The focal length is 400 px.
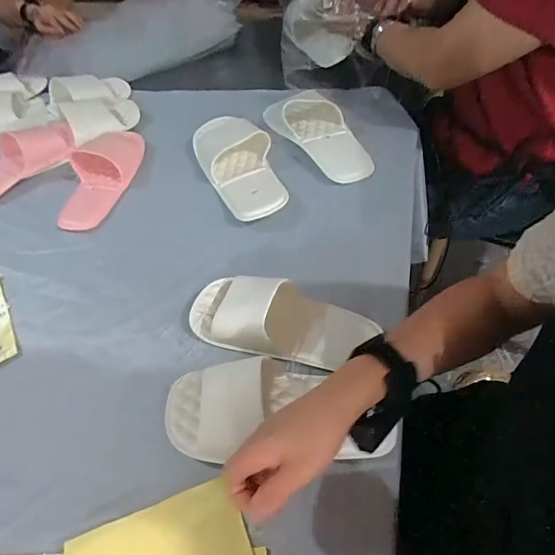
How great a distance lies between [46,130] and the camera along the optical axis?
2.381 ft

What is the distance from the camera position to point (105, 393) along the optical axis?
18.90 inches

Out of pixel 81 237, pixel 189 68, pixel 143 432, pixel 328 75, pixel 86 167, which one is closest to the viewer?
pixel 143 432

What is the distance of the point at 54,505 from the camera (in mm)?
421

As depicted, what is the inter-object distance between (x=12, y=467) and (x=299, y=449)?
0.357 metres

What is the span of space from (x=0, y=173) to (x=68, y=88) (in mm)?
242

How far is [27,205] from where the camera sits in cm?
68.1

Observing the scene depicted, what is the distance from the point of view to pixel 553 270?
0.287 m

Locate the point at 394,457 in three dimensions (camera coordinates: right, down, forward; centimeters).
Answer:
(11.6, 17.8, 39.4)

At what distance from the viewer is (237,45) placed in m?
0.895

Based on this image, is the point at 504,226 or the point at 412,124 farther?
the point at 504,226

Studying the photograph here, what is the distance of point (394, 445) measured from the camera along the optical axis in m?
0.395

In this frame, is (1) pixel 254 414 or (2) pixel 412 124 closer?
(1) pixel 254 414

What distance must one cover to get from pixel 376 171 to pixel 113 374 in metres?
0.489

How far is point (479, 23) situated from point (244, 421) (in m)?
0.581

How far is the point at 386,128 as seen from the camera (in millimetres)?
708

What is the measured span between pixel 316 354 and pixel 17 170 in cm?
63.4

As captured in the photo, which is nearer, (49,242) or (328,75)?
(49,242)

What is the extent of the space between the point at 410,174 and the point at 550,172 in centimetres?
25.2

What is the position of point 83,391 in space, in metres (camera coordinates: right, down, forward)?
(-0.236, 0.138, 0.484)

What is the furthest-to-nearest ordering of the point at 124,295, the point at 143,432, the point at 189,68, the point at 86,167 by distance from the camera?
the point at 189,68
the point at 86,167
the point at 124,295
the point at 143,432

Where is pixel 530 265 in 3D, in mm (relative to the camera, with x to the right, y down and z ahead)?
(201, -9, 316)

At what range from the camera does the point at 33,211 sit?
2.207 ft
